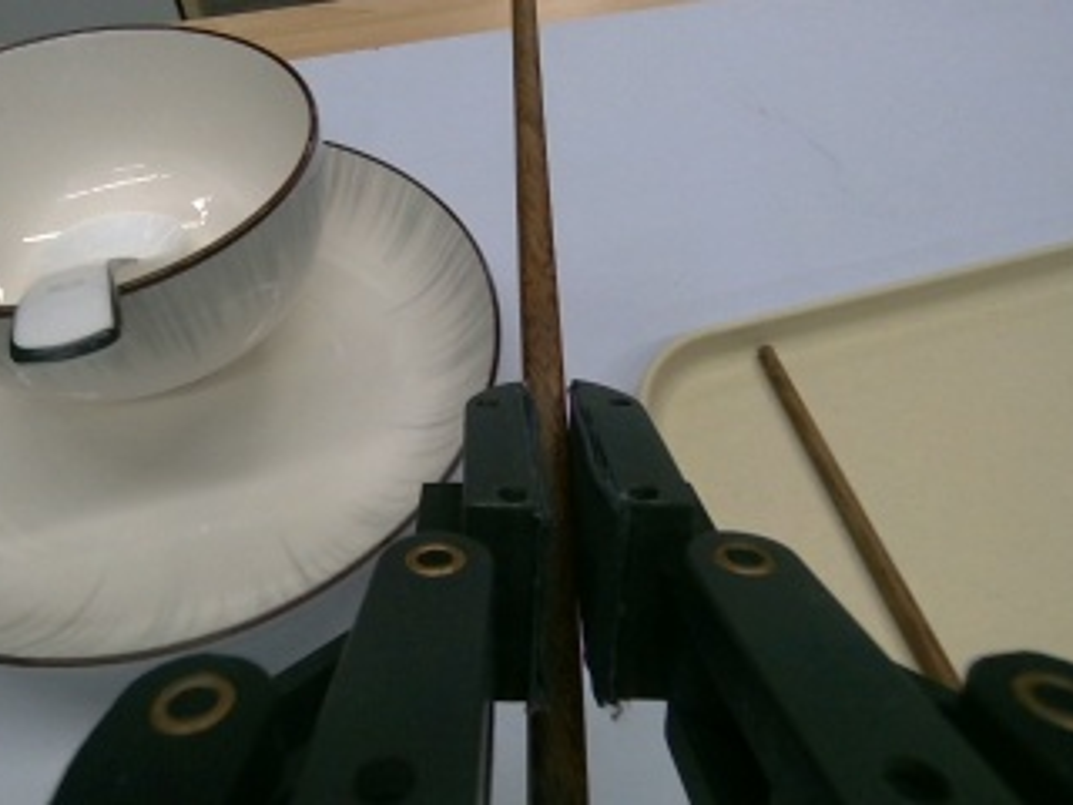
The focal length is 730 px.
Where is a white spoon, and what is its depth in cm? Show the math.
Position in the image: (72, 310)
Endpoints: (15, 310), (119, 310)
Size in the image = 119 - 15 = 104 px
Real size ~ 1.9 cm
Depth = focal length * real size / size in the image = 730 * 1.9 / 104 = 13.3 cm
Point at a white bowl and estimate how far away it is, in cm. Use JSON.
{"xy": [65, 169], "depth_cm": 21.3}
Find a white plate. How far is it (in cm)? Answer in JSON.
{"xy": [182, 504], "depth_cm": 19.4}
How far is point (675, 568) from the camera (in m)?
0.075
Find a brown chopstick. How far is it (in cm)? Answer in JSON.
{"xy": [531, 202], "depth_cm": 11.4}
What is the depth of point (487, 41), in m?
0.346
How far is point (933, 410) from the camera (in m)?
0.218
